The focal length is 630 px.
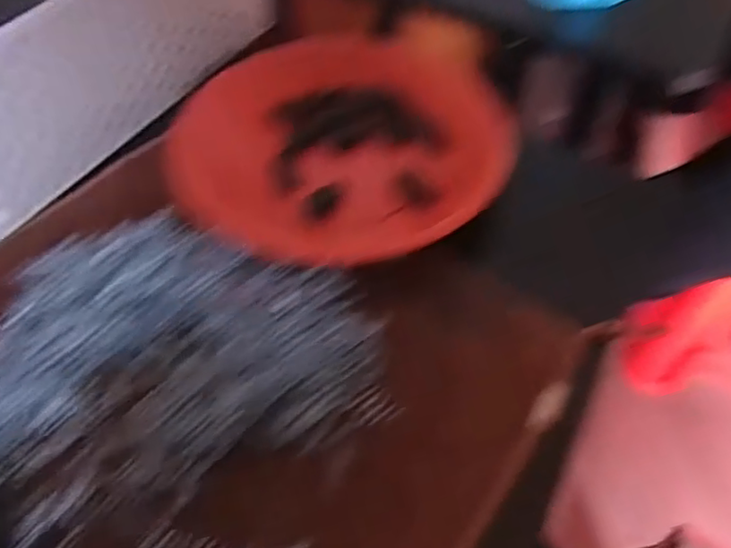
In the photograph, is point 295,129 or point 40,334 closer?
point 40,334

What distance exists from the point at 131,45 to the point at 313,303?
18.8cm

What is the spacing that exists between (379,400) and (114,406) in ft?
0.41

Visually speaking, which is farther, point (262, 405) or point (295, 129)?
point (295, 129)

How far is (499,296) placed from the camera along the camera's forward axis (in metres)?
0.34

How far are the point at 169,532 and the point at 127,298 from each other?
120 mm

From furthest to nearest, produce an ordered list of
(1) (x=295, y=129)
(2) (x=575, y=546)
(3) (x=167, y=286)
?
(2) (x=575, y=546) → (1) (x=295, y=129) → (3) (x=167, y=286)

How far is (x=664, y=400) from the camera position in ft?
3.38

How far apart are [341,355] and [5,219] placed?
0.21 metres

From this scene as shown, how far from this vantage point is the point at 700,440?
1.02 m

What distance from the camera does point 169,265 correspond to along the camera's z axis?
32.7cm

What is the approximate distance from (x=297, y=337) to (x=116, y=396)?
89 mm

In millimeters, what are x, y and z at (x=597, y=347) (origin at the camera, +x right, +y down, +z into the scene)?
(117, 37, 316)

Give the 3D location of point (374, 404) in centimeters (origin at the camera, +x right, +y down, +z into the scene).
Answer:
(0.4, 6.1, 29.1)

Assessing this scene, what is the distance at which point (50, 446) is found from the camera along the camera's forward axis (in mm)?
280

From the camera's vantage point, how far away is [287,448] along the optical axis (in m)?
0.28

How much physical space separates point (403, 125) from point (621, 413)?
0.81 m

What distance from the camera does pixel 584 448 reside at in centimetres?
102.7

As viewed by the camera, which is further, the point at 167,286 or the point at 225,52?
the point at 225,52

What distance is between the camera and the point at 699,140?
1.09 metres

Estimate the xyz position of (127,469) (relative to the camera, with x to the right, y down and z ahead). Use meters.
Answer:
(-0.103, 0.085, 0.273)

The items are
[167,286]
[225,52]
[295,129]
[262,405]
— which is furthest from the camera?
[225,52]

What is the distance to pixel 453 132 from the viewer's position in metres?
0.40
